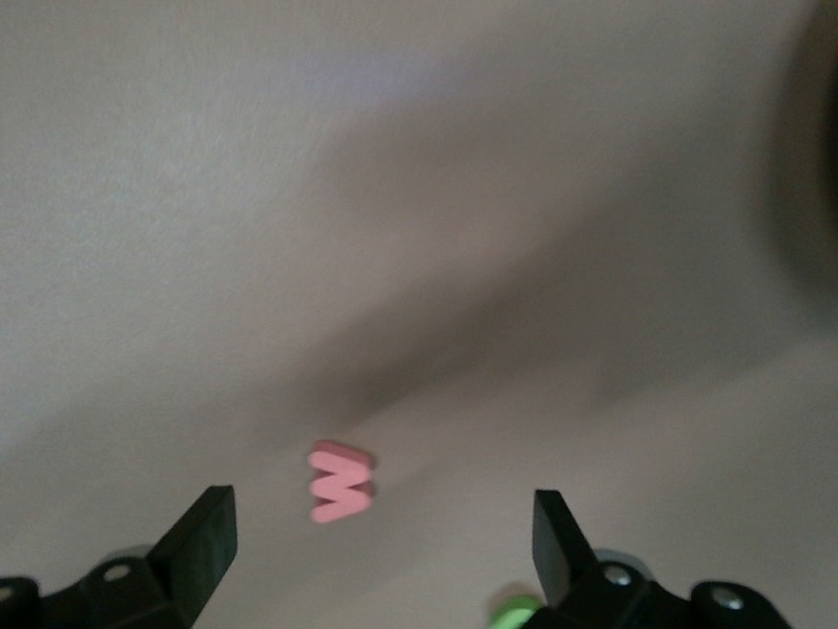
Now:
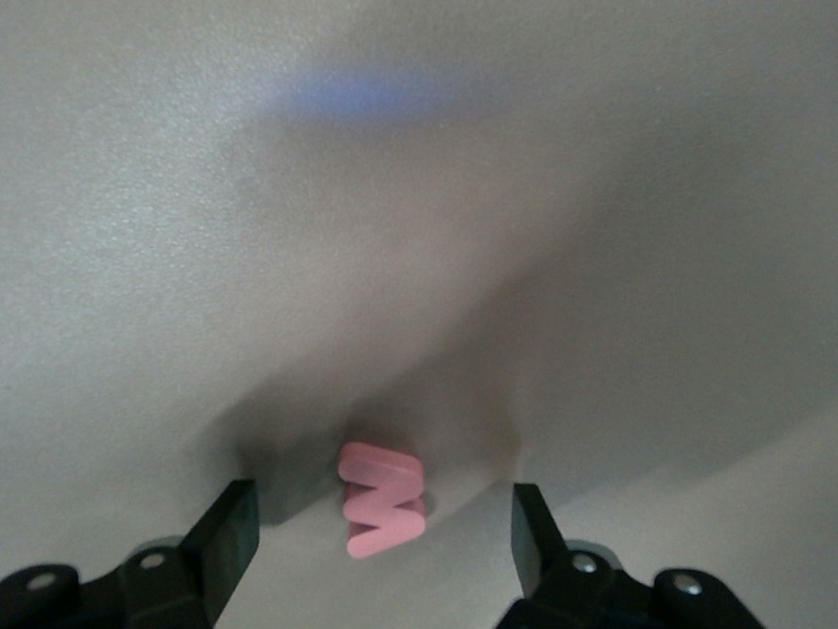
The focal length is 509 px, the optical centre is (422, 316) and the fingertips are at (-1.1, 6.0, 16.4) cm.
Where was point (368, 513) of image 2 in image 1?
[329, 491]
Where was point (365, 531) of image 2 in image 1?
[326, 503]
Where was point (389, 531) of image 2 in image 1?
[344, 504]
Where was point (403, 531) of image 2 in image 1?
[355, 505]
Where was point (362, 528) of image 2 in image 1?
[323, 501]
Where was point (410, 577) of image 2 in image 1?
[358, 539]
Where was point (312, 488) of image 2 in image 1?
[288, 470]
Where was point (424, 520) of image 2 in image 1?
[370, 498]
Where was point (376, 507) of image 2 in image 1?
[336, 487]
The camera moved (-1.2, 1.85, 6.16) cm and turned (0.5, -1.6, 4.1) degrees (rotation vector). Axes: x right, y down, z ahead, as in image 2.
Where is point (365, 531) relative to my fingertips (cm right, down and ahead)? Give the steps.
Same point in image 1: (326, 503)
Lens distortion: small
Corrected for the turn = (326, 503) rotated by (-0.5, 1.6, -4.1) degrees = (354, 513)
Disparity in y = 513 - 531 = -18 px
Pixels from centre = 513 - 316 = 197 px
Depth = (focal length * move down - pixels from centre * move ahead) / disparity = (509 * 1.85 - 197 * 6.16) / (-18) = (941.65 - 1213.52) / (-18) = -271.87 / (-18) = 15.1 cm
Right of the camera = (x - centre x) * depth / focal length = (365 - 422) * 15.1 / 509 = -1.7 cm
Down from the camera = (y - centre y) * depth / focal length = (531 - 316) * 15.1 / 509 = 6.4 cm
Offset = (right, down, depth) - fingertips = (-1.7, 6.4, 15.1) - (-1.1, 6.0, 16.4) = (-0.6, 0.4, -1.3) cm
Between the fingers? yes
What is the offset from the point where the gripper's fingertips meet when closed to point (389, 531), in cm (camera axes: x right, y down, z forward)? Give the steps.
Same point in image 1: (344, 504)
Lens distortion: small
Corrected for the turn = (344, 504) rotated by (-0.5, 1.6, -4.1) degrees = (372, 513)
Disparity in y = 513 - 531 = -18 px
Pixels from centre = 513 - 316 = 197 px
Depth = (focal length * move down - pixels from centre * move ahead) / disparity = (509 * 1.85 - 197 * 6.16) / (-18) = (941.65 - 1213.52) / (-18) = -271.87 / (-18) = 15.1 cm
Right of the camera = (x - centre x) * depth / focal length = (389 - 422) * 15.1 / 509 = -1.0 cm
Down from the camera = (y - centre y) * depth / focal length = (531 - 316) * 15.1 / 509 = 6.4 cm
Offset = (right, down, depth) - fingertips = (-1.0, 6.4, 15.1) - (-1.1, 6.0, 16.4) = (0.1, 0.4, -1.3) cm
Between the fingers? yes
